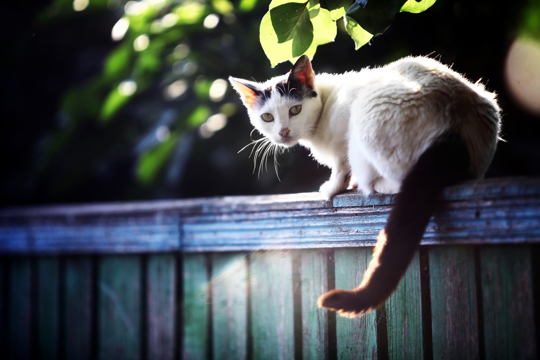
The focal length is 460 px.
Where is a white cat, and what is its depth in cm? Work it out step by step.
Location: (382, 146)
Edge pixels: (296, 64), (436, 198)
Span in pixels = √((436 - 296)² + (198 - 64)²) = 194 px
Real span ≈ 32.0 cm
Depth = focal length · real span / span in pixels = 460 · 32.0 / 194 = 75.9 cm
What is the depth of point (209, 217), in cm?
105.3
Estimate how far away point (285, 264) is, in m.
0.918
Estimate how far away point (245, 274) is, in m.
0.994
